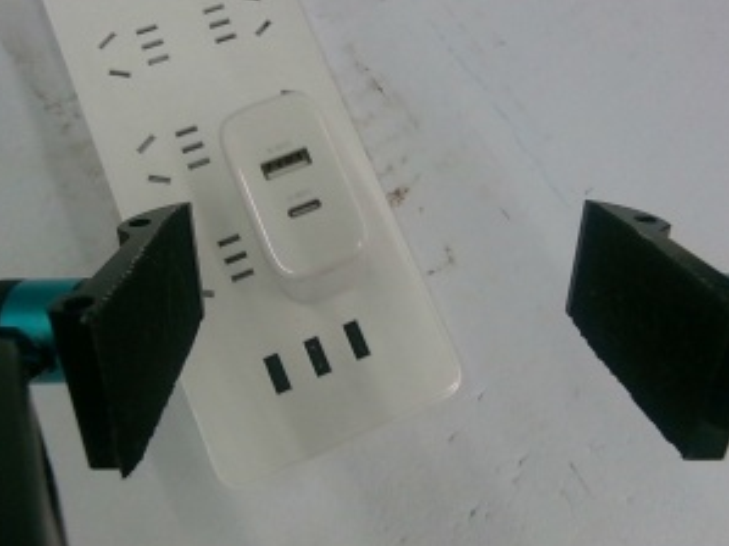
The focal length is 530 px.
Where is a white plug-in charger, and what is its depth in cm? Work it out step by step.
Pixel: (288, 166)
Edge pixels: (250, 216), (345, 178)
Size in pixels = √((345 − 250)² + (216 − 178)²) = 102 px
Real size ≈ 2.5 cm
Depth = focal length × real size / size in pixels = 530 × 2.5 / 102 = 13.0 cm
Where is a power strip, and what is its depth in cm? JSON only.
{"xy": [323, 357], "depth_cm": 17.2}
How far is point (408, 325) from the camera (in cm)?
17.7
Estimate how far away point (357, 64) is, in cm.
22.7
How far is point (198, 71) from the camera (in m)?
0.187
